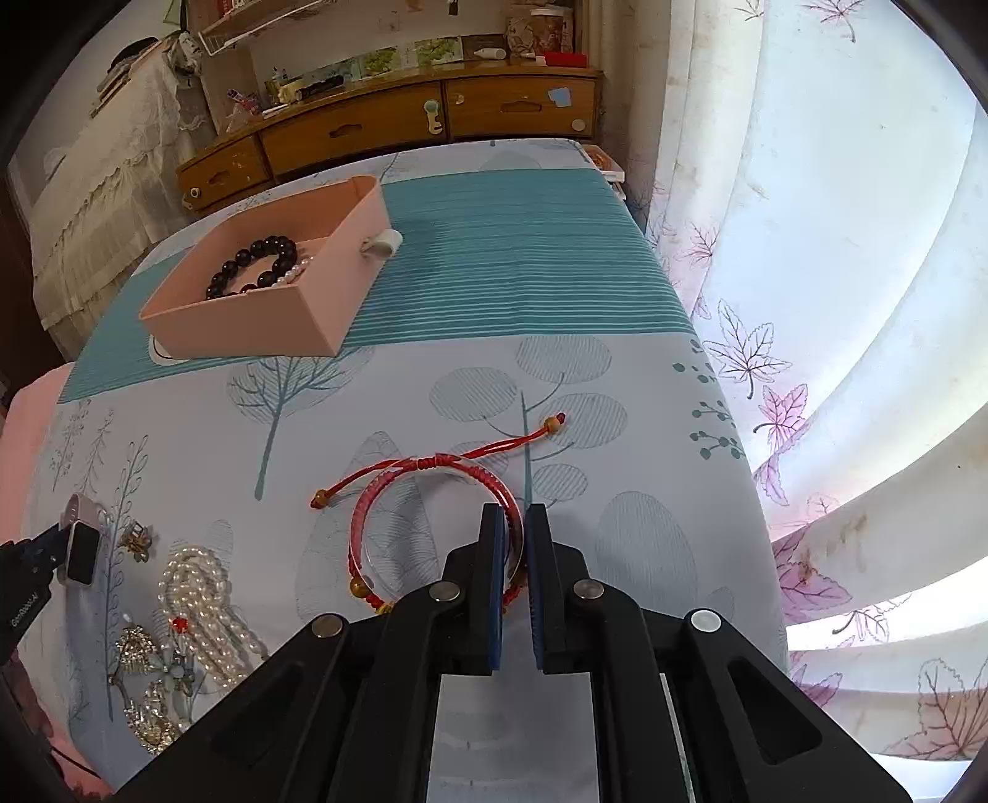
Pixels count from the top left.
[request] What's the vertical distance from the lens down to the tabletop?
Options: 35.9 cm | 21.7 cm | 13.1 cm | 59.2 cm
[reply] 13.1 cm
